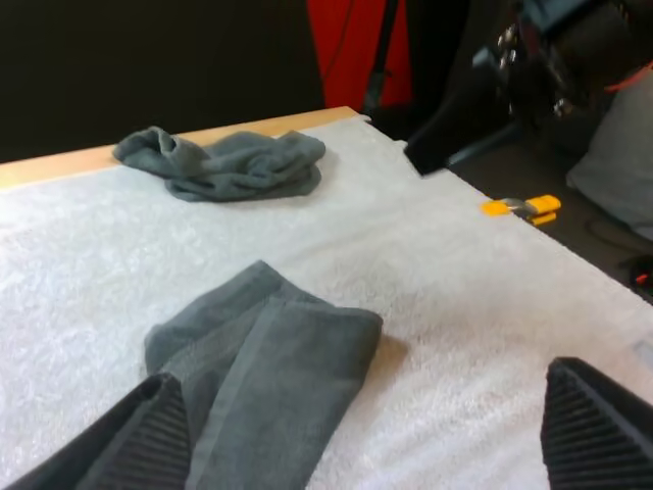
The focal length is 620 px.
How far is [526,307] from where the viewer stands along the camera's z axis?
0.66 m

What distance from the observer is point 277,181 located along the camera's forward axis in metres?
0.74

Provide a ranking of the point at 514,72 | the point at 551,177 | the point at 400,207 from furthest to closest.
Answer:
the point at 551,177 > the point at 400,207 > the point at 514,72

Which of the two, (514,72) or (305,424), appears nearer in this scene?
(514,72)

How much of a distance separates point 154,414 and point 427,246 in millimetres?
659

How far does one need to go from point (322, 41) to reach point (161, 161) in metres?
0.91

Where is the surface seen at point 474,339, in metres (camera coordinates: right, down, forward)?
(0.132, 0.081, 0.610)

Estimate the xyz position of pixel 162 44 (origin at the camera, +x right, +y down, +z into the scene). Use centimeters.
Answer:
(-34.9, -41.6, 122.9)

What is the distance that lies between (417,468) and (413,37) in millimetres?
1369

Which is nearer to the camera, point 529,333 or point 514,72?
point 514,72

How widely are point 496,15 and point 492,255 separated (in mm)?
937

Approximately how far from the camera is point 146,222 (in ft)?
2.25

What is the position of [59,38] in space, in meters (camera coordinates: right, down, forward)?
(-0.488, -0.379, 1.087)

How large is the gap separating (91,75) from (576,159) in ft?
3.46

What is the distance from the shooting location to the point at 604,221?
4.204 ft

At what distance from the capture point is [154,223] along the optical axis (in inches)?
27.03

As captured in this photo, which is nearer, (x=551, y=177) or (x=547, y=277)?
(x=547, y=277)

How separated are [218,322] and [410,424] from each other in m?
0.20

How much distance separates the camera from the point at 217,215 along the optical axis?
0.72 m

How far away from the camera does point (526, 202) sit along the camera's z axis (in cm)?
85.9

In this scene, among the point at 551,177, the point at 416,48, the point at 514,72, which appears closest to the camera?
the point at 514,72

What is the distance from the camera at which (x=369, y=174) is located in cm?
86.1

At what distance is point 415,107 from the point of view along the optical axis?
67.96 inches
